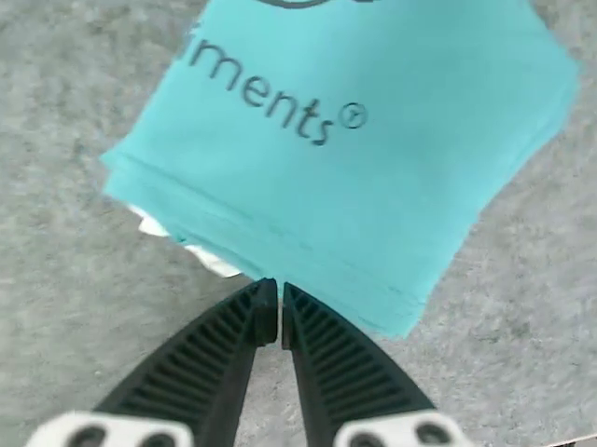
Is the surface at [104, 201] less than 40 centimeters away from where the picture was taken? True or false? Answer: true
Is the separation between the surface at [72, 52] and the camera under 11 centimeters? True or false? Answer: false
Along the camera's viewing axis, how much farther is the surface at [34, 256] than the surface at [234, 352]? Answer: About 14.9 centimeters.
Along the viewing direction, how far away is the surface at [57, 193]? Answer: 24.4 centimeters or so.
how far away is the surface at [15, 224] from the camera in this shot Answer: Estimated at 24.5 centimeters.
